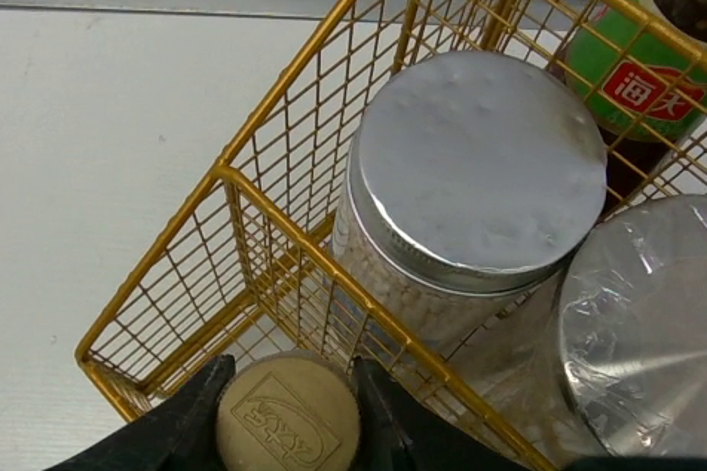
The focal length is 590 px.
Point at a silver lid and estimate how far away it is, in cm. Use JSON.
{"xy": [477, 170], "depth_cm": 12.8}
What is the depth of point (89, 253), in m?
0.322
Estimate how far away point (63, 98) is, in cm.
35.4
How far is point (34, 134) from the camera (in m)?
0.346
